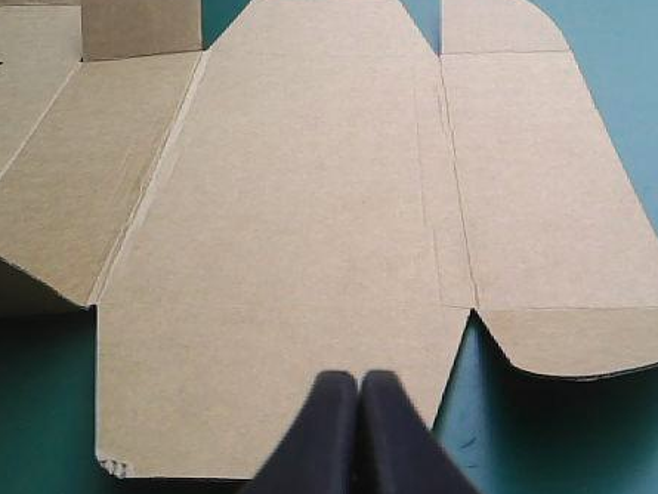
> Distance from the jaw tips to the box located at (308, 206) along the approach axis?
About 29.7 centimeters
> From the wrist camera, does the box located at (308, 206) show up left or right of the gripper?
Left
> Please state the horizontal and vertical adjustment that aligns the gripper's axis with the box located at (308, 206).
Left 2.6 centimeters, then down 6.3 centimeters
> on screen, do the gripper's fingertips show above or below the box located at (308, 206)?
Below
